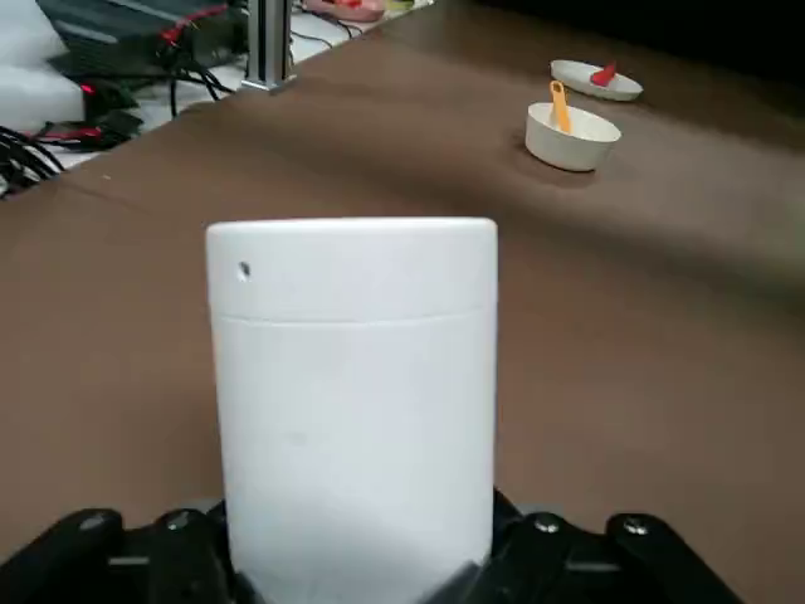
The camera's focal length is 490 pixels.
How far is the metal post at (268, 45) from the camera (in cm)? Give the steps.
Actual span ≈ 4.7 cm
Edges: (249, 45), (288, 46)
Span in the image = √((288 − 249)² + (46 − 45)²) = 39 px
Depth = focal length × actual span / span in the image = 490 × 4.7 / 39 = 59.1 cm
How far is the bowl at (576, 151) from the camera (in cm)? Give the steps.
Actual span ≈ 10.3 cm
Edges: (527, 124), (608, 151)
Span in the image = √((608 − 527)² + (151 − 124)²) = 85 px
Depth = focal length × actual span / span in the image = 490 × 10.3 / 85 = 59.4 cm
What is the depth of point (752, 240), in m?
0.55
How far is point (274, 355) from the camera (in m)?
0.08
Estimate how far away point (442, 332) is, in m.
0.08
